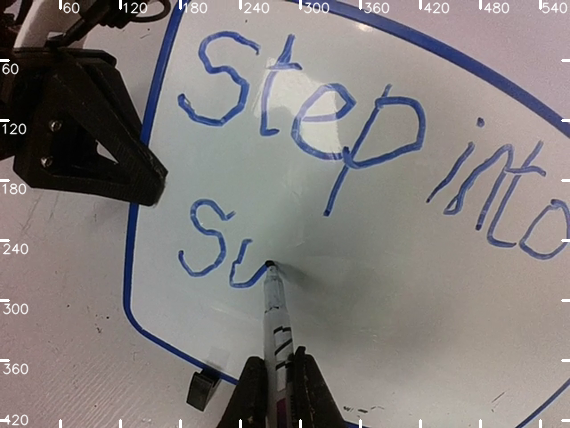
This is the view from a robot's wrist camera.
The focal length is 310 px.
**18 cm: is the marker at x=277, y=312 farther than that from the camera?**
No

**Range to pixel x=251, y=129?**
Approximately 12.0 cm.

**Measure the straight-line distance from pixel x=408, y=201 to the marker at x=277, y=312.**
roughly 6.6 cm

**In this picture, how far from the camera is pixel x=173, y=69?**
I'd estimate 12.0 cm.

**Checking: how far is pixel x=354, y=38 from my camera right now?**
The camera is 9.9 cm from pixel x=354, y=38.

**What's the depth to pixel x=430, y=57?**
Maybe 9.3 cm.

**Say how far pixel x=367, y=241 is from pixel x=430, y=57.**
Just about 7.7 cm.

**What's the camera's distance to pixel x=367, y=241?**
Maybe 12.4 cm.

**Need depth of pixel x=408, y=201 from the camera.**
I'd say 11.4 cm.

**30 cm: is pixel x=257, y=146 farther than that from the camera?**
No

